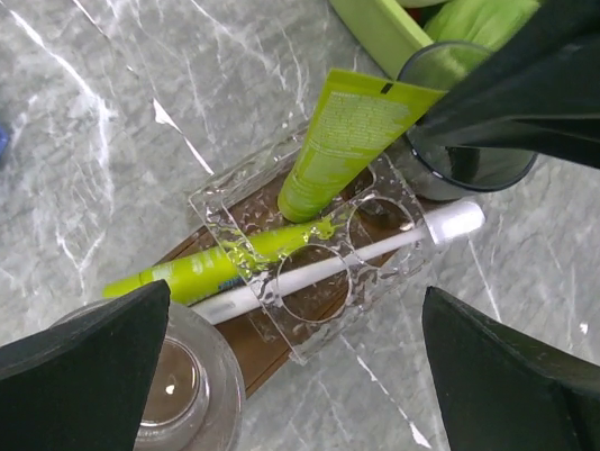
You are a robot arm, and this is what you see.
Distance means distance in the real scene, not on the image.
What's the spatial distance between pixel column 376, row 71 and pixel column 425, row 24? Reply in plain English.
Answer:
In the real scene, pixel column 376, row 71 and pixel column 425, row 24 are separated by 5.2cm, point to point.
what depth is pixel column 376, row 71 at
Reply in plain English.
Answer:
In this image, the depth of pixel column 376, row 71 is roughly 37.6cm.
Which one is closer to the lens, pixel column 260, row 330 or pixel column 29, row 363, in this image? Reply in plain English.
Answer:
Between pixel column 260, row 330 and pixel column 29, row 363, the one that comes first in depth is pixel column 29, row 363.
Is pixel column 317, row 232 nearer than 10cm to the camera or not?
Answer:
No.
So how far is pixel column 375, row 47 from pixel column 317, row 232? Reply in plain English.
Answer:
The vector from pixel column 375, row 47 to pixel column 317, row 232 has a length of 20.3cm.
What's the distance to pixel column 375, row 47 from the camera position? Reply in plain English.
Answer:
The camera is separated from pixel column 375, row 47 by 35.2cm.
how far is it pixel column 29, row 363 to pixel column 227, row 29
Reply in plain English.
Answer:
Taking depth into account, pixel column 29, row 363 and pixel column 227, row 29 are 32.7cm apart.
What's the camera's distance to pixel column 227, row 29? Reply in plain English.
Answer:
Pixel column 227, row 29 sits 35.4cm from the camera.
